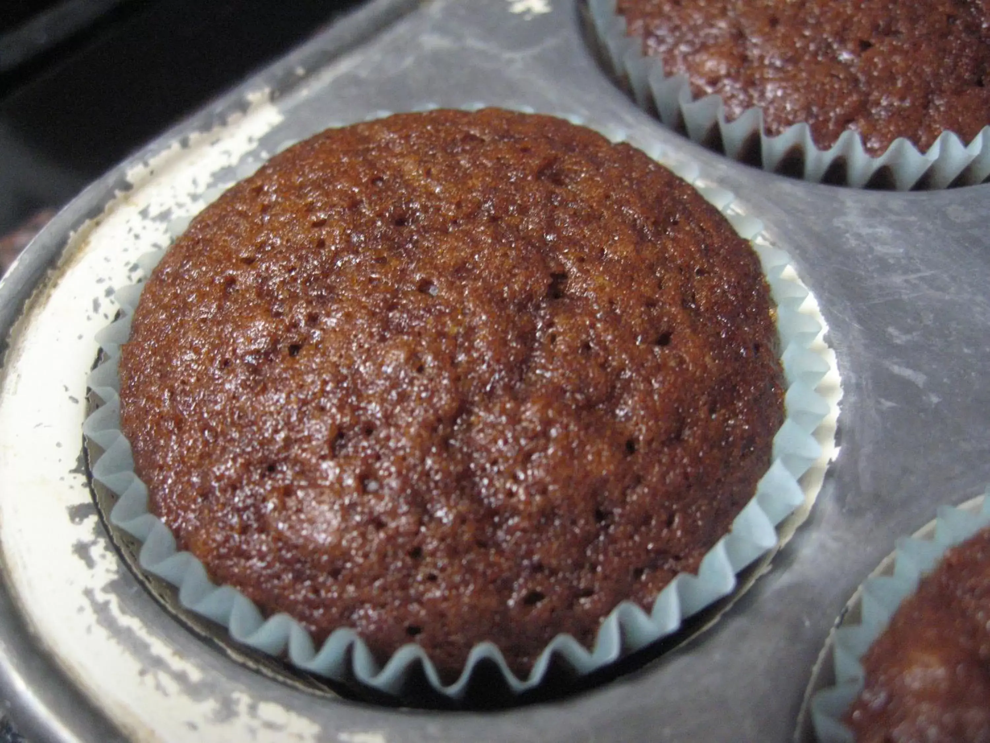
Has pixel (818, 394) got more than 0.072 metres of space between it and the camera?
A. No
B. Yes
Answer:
B
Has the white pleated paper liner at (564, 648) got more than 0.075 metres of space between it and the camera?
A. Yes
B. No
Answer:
A
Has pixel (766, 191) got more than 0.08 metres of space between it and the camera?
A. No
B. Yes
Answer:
B
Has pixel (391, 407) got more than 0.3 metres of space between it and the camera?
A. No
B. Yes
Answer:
A
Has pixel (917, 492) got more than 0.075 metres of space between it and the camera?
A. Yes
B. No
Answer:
A
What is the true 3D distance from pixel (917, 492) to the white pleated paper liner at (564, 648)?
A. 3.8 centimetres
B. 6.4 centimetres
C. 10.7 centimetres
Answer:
A
